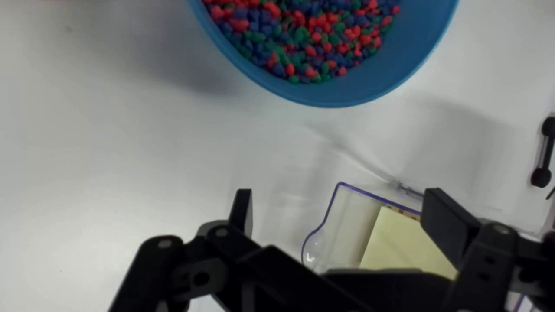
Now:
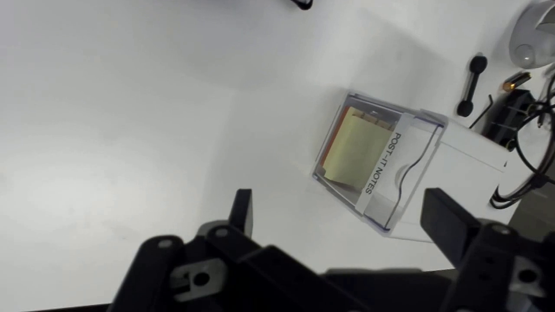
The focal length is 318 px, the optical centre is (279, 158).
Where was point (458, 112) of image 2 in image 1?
[532, 182]
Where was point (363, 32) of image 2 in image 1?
[413, 115]
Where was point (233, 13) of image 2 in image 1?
[258, 122]
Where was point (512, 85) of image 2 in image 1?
out of view
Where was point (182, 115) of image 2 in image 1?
hidden
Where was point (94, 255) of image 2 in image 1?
out of view
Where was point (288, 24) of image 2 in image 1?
[323, 123]
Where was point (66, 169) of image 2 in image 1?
out of view
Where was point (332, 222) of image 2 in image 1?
out of view
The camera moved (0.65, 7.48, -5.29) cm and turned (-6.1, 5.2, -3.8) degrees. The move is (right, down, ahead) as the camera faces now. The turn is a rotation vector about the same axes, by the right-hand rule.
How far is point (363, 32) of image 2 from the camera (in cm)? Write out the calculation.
Same point in image 1: (413, 115)
Lens distortion: small
Without the rotation = (413, 115) rotated by (6.1, -5.2, 3.8) degrees = (386, 90)
Parallax in y = 90 - 32 = 58 px
Pixels from centre = 90 - 158 = -68 px
Depth = (focal length × move down - pixels from centre × move ahead) / parallax = (318 × 7.48 - (-68) × (-5.29)) / 58 = (2378.64 - 359.72) / 58 = 2018.92 / 58 = 34.8 cm
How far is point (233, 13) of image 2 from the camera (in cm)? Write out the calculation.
Same point in image 1: (258, 122)
Lens distortion: small
Without the rotation = (258, 122) rotated by (6.1, -5.2, 3.8) degrees = (232, 84)
Parallax in y = 84 - 13 = 71 px
Pixels from centre = 84 - 158 = -74 px
Depth = (focal length × move down - pixels from centre × move ahead) / parallax = (318 × 7.48 - (-74) × (-5.29)) / 71 = (2378.64 - 391.46) / 71 = 1987.18 / 71 = 28.0 cm
